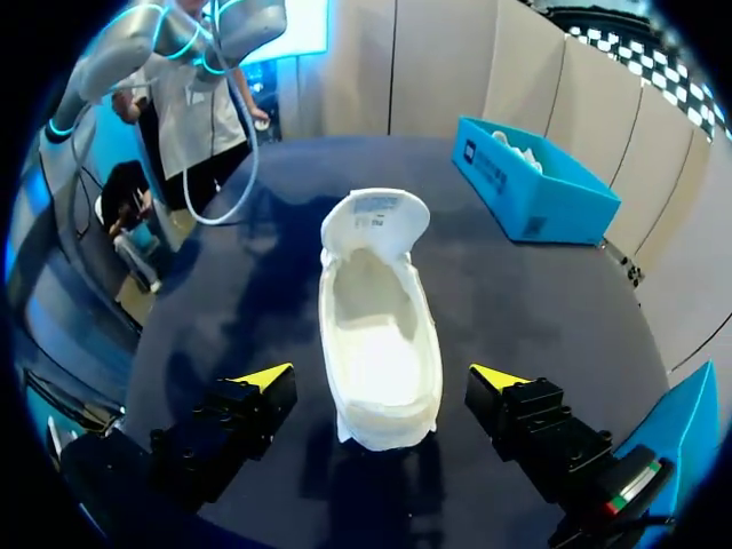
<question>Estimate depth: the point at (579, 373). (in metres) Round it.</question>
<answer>0.23</answer>
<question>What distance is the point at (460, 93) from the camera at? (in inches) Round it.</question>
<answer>49</answer>
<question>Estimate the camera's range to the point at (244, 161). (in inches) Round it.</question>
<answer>24</answer>
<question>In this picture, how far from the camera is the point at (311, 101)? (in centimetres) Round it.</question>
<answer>143</answer>
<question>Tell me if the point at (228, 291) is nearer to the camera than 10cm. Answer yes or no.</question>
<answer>no</answer>
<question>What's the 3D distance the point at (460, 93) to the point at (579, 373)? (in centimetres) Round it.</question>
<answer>178</answer>
